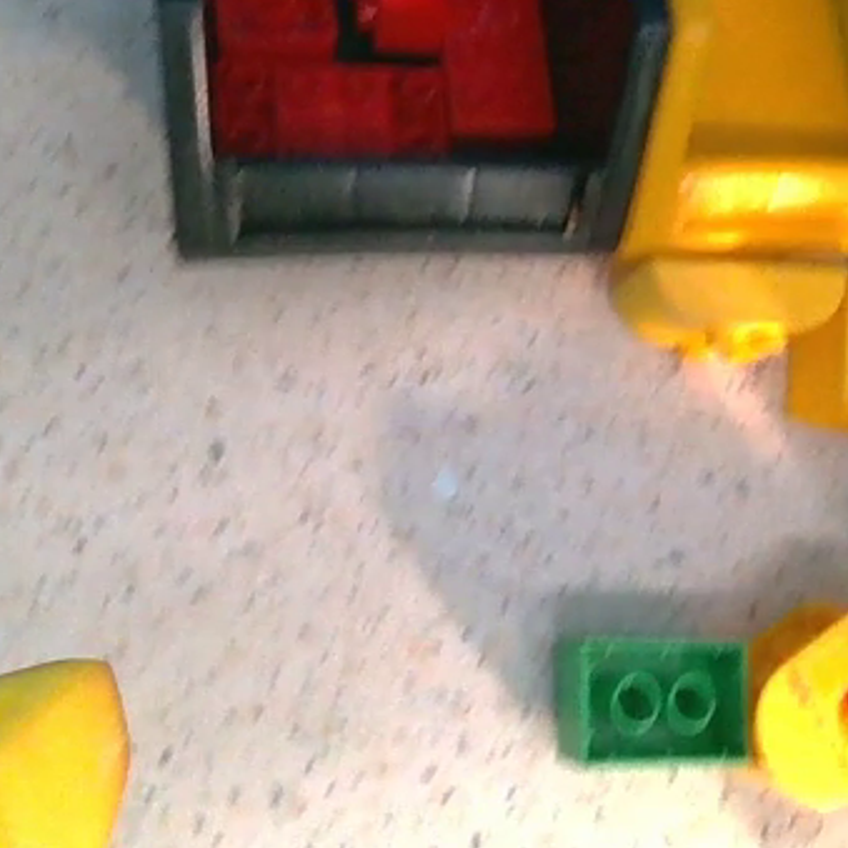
Is the green brick located at x=654, y=696 in the direction the gripper goes when it moves left in the camera image?
no
If the green brick located at x=654, y=696 were removed, would the number of items to the left of the gripper, from the camera's view, go down?
no
